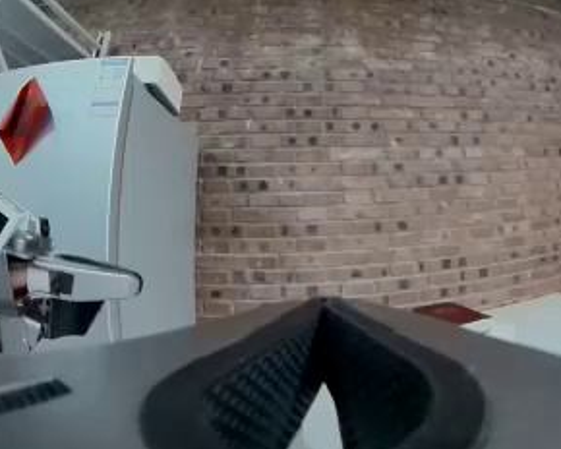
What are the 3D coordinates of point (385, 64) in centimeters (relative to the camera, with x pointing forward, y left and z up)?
(111.0, -46.1, 70.4)

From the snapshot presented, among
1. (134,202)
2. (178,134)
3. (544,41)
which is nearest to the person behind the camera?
(134,202)

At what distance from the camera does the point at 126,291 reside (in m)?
0.265

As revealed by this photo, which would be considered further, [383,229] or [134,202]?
[383,229]

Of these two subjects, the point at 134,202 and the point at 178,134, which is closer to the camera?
the point at 134,202

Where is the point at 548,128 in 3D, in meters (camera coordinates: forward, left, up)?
(1.063, -1.368, 0.428)

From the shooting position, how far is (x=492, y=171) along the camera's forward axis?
3.575 ft

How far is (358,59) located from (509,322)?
1275 mm

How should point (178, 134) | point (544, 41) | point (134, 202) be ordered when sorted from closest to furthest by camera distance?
point (134, 202) → point (178, 134) → point (544, 41)

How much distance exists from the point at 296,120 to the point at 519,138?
108.7 centimetres

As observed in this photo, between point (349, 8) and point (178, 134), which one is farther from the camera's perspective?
point (349, 8)

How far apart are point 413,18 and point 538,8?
0.994m

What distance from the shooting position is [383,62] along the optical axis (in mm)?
1109

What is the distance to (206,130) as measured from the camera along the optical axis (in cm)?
115.9

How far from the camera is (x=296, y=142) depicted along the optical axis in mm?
1137

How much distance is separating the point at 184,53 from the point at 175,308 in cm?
104.8

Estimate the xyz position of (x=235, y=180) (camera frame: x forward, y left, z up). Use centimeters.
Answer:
(115.4, 18.1, 16.7)

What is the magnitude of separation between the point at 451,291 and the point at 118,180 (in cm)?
122.3

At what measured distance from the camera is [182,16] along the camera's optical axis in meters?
1.165

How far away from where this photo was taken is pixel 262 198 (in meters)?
1.148

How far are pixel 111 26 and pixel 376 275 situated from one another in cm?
171.4

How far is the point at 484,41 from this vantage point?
3.528ft

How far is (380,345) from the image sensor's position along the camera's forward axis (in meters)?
0.084
